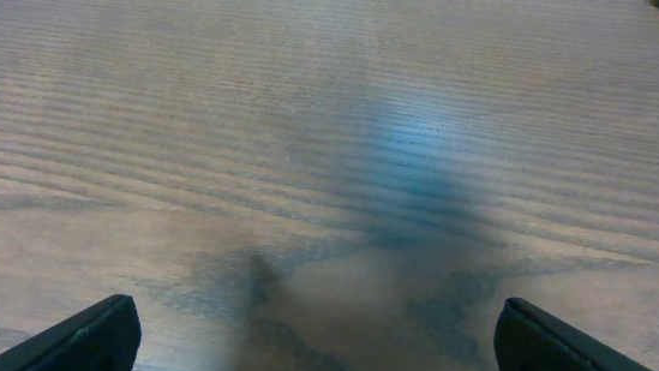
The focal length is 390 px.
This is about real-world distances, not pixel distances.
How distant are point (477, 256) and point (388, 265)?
41 millimetres

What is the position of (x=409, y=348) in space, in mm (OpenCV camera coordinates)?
(33, 68, 164)

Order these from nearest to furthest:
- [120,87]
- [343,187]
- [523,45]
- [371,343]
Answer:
[371,343]
[343,187]
[120,87]
[523,45]

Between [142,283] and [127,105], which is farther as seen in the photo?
[127,105]

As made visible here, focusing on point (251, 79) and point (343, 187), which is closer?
point (343, 187)

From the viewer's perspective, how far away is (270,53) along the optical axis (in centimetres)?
22.9

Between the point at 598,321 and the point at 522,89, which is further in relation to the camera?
the point at 522,89

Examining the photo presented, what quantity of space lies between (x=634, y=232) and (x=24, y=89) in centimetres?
32.9

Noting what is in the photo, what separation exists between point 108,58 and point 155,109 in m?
0.052

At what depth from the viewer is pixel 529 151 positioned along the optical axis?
20.7cm

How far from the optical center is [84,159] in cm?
19.5

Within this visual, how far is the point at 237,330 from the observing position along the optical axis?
0.537 ft

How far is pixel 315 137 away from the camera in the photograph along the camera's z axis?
20.6cm

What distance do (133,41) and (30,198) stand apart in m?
0.109

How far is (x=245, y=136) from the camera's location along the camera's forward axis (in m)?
0.205

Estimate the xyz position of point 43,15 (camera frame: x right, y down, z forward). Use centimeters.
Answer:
(-18.4, -10.9, 23.8)

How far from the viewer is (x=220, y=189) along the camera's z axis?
0.191m

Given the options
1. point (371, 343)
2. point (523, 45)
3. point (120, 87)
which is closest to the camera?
point (371, 343)

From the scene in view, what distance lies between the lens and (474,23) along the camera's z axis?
246 mm

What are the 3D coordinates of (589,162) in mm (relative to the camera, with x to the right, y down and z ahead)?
(134, -12, 205)

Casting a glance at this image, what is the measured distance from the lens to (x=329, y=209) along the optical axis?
18.9 cm

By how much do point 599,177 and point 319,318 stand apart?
15.7 cm

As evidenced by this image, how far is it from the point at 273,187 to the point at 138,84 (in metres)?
0.103
